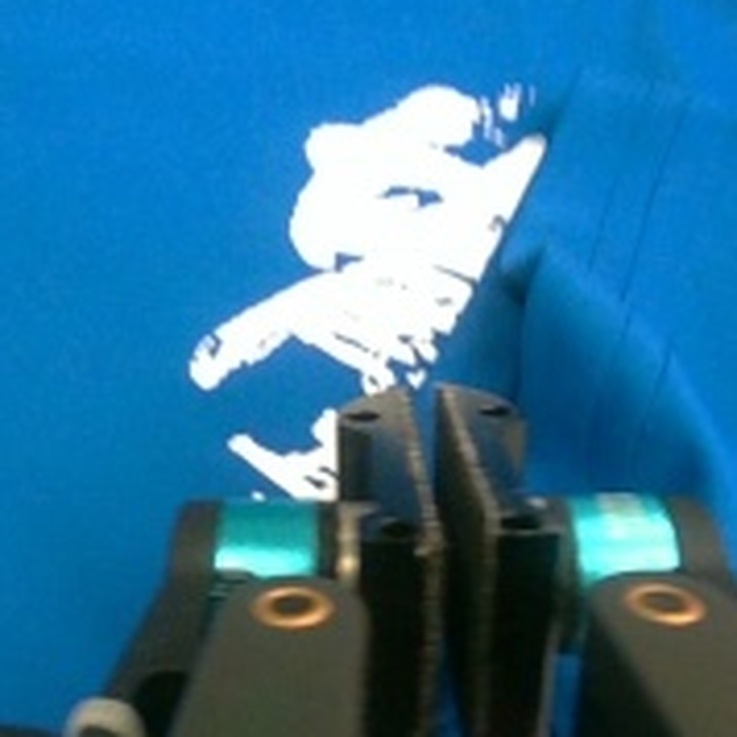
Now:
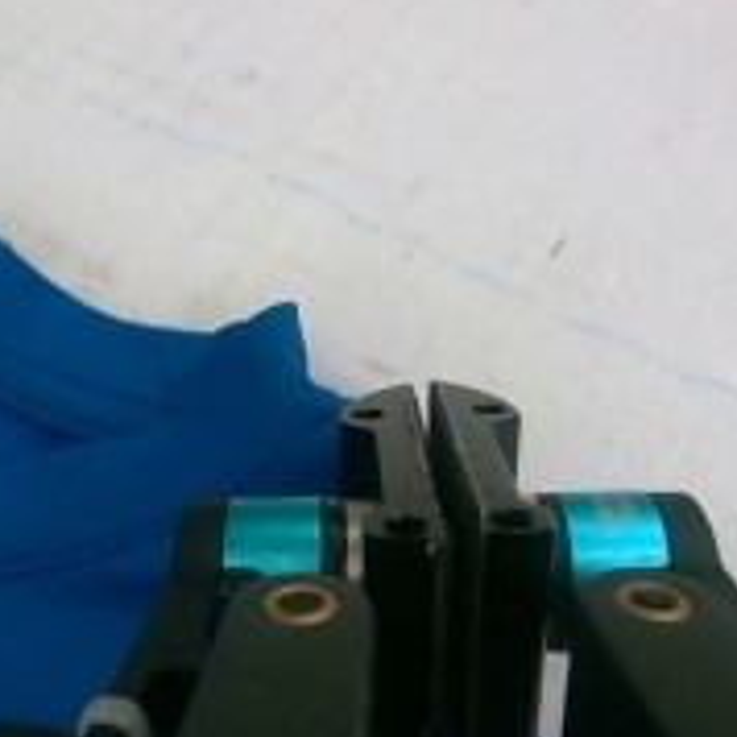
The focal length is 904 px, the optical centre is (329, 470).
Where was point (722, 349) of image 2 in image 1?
out of view
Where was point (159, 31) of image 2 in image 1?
out of view
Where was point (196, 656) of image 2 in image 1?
on the gripper
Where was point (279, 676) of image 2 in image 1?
on the gripper
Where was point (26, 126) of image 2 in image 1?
out of view
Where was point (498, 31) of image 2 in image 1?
out of view
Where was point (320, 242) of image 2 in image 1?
out of view
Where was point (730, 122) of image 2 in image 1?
out of view
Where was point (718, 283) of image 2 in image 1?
out of view
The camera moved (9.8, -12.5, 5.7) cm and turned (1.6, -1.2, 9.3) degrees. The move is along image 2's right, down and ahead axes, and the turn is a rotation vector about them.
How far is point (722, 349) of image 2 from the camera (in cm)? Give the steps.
Same point in image 1: out of view, so can't triangulate
Depth ≈ 14.2 cm
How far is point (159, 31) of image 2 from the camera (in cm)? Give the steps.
Same point in image 1: out of view, so can't triangulate
Depth ≈ 19.5 cm
